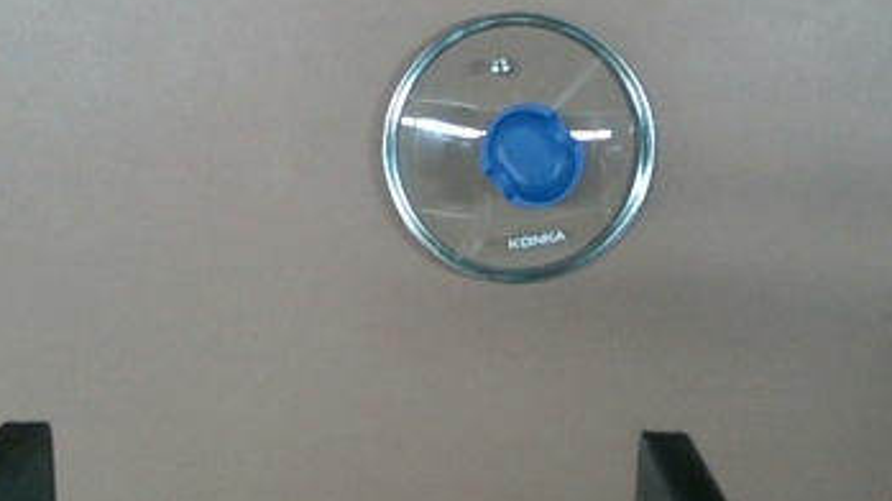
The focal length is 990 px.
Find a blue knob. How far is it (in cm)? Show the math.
Position in the image: (535, 159)
Endpoints: (495, 120), (569, 194)
Apparent size = √((569 - 495)² + (194 - 120)²) = 105 px
Physical size ≈ 6.2 cm
Depth = focal length × physical size / apparent size = 990 × 6.2 / 105 = 58.5 cm
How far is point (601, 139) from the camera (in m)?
0.639
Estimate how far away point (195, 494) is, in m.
0.635
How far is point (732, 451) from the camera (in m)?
0.651
